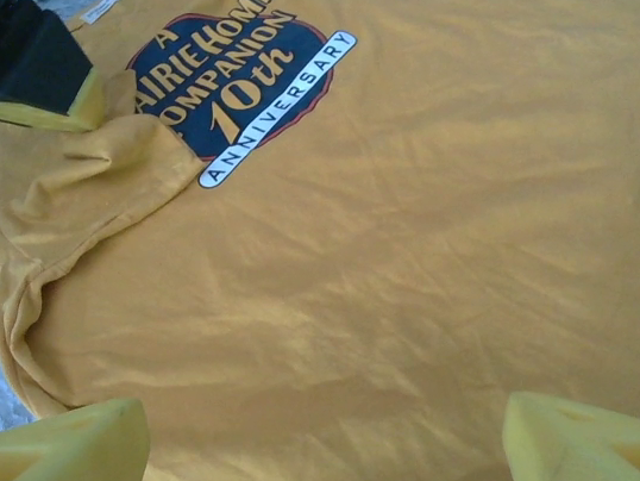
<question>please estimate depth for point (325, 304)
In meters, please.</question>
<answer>about 0.236m</answer>
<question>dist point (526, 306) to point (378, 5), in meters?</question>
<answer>about 0.270m</answer>
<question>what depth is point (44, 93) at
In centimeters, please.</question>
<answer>about 25.9cm</answer>
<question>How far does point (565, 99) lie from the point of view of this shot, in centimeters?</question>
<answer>about 28.4cm</answer>
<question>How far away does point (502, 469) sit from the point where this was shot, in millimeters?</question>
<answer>about 183mm</answer>
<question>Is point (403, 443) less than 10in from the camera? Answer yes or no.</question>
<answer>yes</answer>
